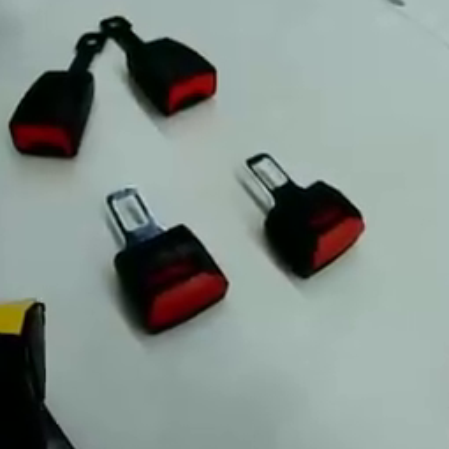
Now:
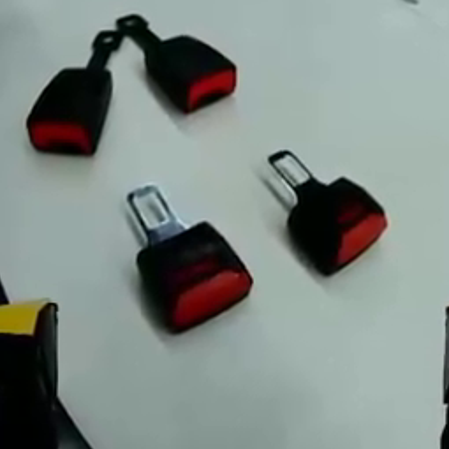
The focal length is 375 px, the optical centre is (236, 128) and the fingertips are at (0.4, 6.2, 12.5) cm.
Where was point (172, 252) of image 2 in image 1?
[150, 254]
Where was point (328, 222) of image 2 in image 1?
[304, 225]
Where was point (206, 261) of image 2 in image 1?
[182, 263]
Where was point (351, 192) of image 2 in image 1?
[328, 195]
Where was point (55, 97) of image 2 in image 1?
[37, 100]
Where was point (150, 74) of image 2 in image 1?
[132, 77]
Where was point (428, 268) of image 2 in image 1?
[410, 270]
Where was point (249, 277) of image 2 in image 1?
[224, 279]
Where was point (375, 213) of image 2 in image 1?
[352, 217]
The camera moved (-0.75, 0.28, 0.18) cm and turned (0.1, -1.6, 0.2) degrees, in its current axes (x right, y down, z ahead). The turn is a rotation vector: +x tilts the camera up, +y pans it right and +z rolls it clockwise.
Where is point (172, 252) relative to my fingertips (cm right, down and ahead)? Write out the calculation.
Match in image 1: (150, 254)
Lens distortion: too large to triangulate
Depth ≈ 18.9 cm
Right of the camera ≈ -3.4 cm
Down from the camera ≈ 6.6 cm
Offset = (right, down, depth) − fingertips = (-3.4, 6.6, 18.9) − (0.4, 6.2, 12.5) = (-3.8, 0.4, 6.4) cm
Between the fingers? no
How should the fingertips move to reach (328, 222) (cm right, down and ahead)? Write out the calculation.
Match in image 1: (304, 225)
Lens distortion: too large to triangulate
Depth ≈ 20.7 cm
Right of the camera ≈ 5.3 cm
Down from the camera ≈ 5.5 cm
Offset = (right, down, depth) − fingertips = (5.3, 5.5, 20.7) − (0.4, 6.2, 12.5) = (4.9, -0.7, 8.2) cm
Between the fingers? no
